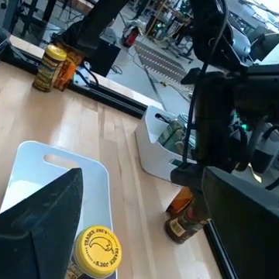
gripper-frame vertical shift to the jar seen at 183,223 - down 25 cm
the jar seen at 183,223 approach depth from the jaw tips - 27 cm
